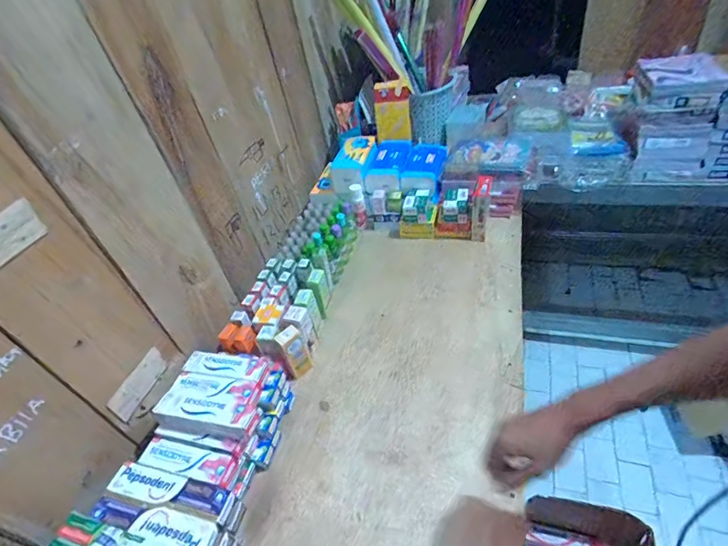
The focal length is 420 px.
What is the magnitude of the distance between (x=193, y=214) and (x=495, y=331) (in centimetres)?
67.4

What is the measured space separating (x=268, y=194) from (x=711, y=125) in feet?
3.927

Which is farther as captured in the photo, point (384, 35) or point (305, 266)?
point (384, 35)

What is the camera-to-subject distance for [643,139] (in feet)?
3.878

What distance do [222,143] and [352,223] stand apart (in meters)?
0.383

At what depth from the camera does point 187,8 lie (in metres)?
0.831

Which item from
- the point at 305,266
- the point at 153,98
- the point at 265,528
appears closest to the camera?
the point at 265,528

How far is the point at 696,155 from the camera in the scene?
117.1 centimetres

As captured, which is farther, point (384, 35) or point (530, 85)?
point (530, 85)

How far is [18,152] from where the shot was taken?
56.5 centimetres

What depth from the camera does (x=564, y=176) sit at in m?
1.225

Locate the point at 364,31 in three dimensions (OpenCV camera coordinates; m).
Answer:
(0.003, -0.715, 1.250)

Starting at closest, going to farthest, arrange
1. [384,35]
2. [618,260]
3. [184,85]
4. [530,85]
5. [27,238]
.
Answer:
[27,238] → [184,85] → [384,35] → [530,85] → [618,260]

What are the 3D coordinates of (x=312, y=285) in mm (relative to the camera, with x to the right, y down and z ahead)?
(-113, 28, 918)

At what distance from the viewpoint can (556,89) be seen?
4.808 feet

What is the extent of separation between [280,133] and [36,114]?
27.09 inches

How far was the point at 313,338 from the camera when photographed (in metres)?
0.912

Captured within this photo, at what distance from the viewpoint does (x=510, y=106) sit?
56.83 inches

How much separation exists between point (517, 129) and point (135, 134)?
1.027m

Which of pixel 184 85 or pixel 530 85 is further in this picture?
pixel 530 85

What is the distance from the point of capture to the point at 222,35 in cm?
94.9

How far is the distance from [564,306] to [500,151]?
1113mm

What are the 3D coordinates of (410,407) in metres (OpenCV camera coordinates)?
(0.087, 0.251, 0.787)
